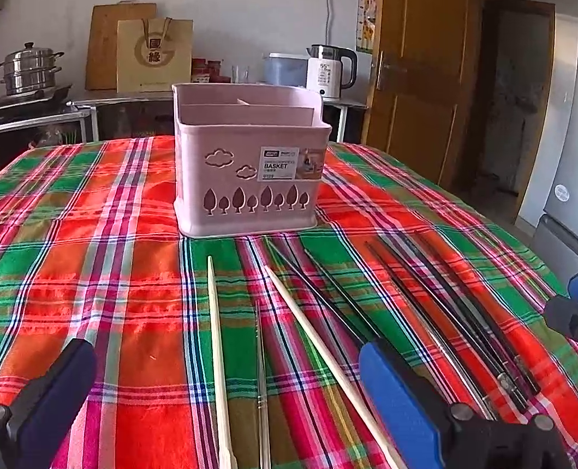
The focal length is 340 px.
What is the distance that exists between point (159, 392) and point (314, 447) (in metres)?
0.09

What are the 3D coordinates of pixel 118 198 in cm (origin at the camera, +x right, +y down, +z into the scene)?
(-20.1, -4.5, 36.1)

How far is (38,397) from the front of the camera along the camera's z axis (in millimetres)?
59

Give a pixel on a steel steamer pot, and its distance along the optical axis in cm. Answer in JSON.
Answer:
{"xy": [31, 69], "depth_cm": 91.7}

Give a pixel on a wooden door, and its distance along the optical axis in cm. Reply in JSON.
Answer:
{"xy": [418, 28], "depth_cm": 129.7}

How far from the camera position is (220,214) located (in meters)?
0.32

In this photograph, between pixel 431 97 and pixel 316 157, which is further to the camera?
pixel 431 97

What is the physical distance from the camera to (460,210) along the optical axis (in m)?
0.47

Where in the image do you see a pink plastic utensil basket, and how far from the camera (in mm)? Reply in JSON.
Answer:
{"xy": [249, 170], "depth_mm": 306}

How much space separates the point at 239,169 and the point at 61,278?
18.5 cm

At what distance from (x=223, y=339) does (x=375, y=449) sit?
120mm

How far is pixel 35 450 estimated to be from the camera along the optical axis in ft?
0.16

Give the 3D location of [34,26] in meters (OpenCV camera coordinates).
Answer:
(-1.154, -1.042, 1.029)

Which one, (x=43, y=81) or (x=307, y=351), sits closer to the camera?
(x=307, y=351)

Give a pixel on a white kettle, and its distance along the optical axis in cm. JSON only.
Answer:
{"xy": [328, 72], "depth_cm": 124.5}

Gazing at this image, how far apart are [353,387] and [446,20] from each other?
1842 mm

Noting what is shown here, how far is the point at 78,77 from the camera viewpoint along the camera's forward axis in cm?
125.3

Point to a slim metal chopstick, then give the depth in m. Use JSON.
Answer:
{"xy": [263, 437], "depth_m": 0.154}

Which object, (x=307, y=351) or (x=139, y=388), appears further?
(x=307, y=351)

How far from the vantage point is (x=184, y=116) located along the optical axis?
0.972 ft

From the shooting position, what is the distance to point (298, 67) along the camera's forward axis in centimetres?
141.3

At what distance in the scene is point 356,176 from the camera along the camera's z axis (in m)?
0.54

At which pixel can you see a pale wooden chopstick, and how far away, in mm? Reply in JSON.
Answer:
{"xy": [222, 383], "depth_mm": 178}
